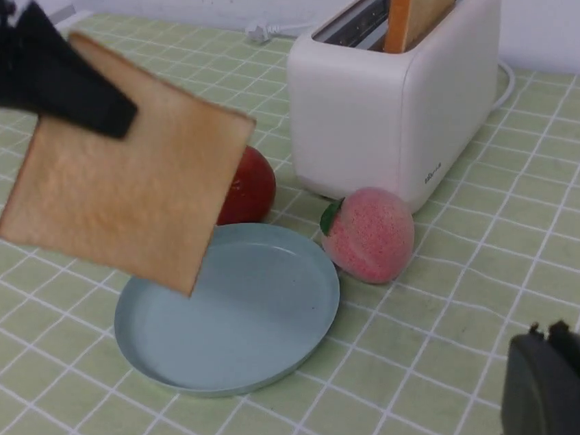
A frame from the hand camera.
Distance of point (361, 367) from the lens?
I'd estimate 46.6 cm.
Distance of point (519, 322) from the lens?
I'd estimate 47.8 cm.
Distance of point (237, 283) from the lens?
I'd estimate 54.5 cm.
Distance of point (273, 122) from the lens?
I'd estimate 77.0 cm.
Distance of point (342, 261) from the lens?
I'd estimate 51.0 cm.
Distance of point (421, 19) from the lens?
I'd estimate 49.9 cm.
